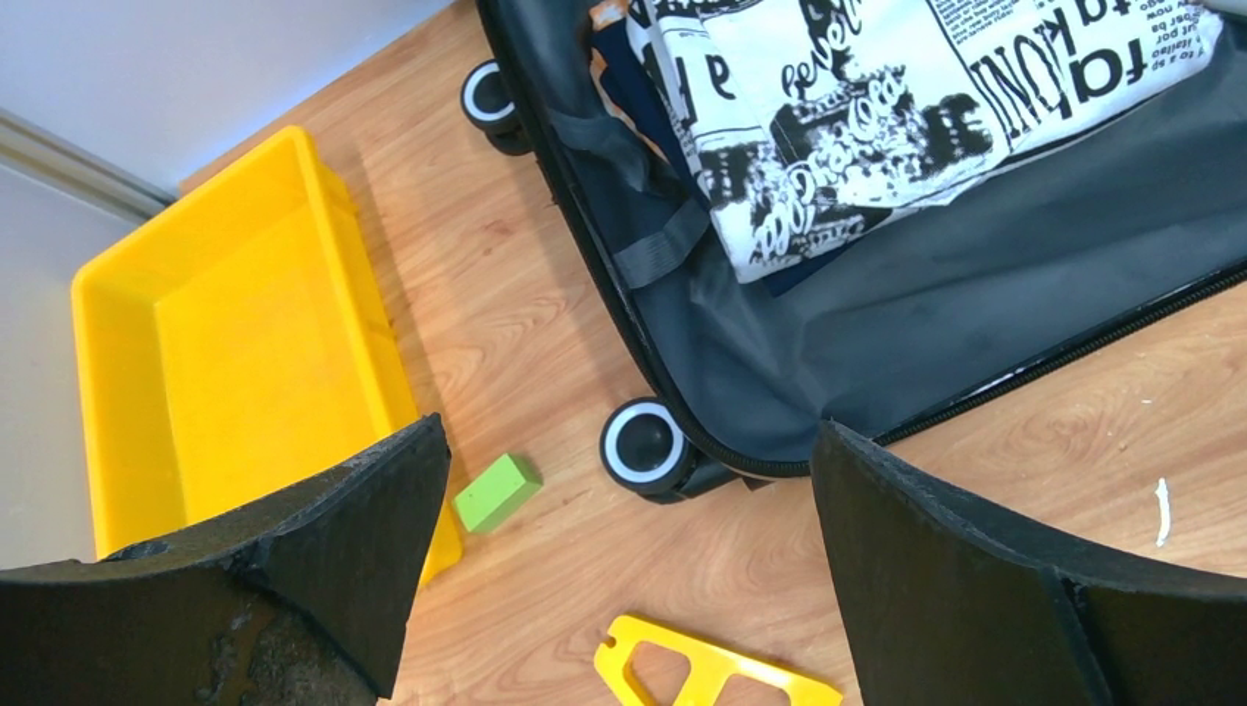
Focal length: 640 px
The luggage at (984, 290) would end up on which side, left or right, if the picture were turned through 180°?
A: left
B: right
A

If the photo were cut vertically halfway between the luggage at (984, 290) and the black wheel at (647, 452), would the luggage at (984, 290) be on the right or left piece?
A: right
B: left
A

